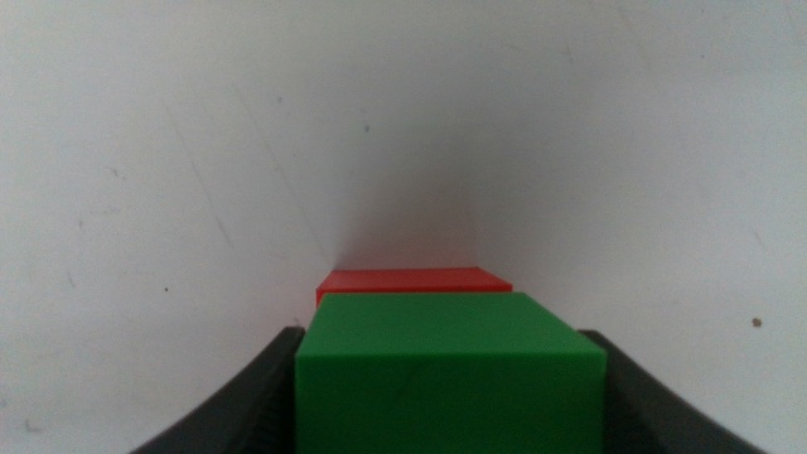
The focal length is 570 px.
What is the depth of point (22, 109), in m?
0.18
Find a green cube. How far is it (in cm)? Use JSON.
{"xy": [438, 372], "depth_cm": 10.5}
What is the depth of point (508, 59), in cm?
18.9
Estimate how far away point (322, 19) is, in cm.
18.6
